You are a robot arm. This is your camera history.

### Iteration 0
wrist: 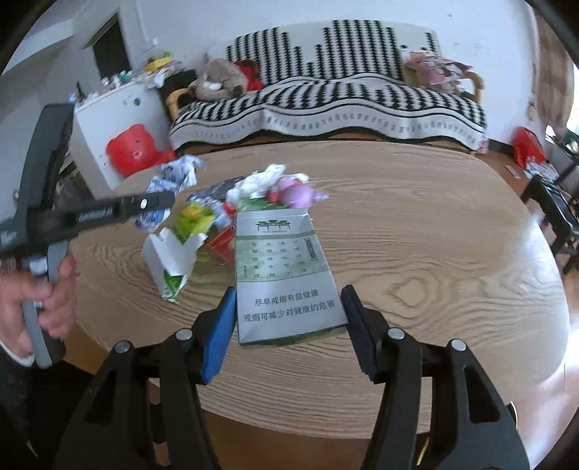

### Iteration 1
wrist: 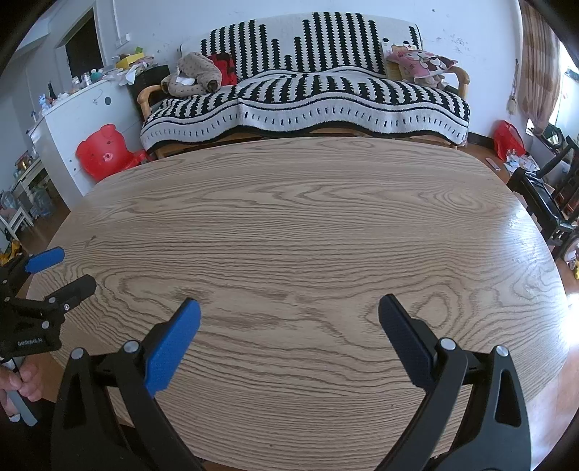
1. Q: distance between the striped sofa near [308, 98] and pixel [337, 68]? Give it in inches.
21.2 inches
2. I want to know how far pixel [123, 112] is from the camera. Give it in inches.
42.4 inches
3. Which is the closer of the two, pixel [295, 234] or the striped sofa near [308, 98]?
pixel [295, 234]
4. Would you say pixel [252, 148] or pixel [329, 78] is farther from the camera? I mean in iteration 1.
pixel [329, 78]
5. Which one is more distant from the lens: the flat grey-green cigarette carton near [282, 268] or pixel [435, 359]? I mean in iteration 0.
the flat grey-green cigarette carton near [282, 268]
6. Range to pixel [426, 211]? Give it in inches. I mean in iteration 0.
11.3 inches
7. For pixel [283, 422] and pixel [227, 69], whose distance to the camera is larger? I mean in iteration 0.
pixel [227, 69]
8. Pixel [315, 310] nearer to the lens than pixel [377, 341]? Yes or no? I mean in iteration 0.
no
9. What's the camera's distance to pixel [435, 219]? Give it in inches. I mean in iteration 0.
10.8 inches
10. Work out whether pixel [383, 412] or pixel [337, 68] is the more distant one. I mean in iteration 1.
pixel [337, 68]
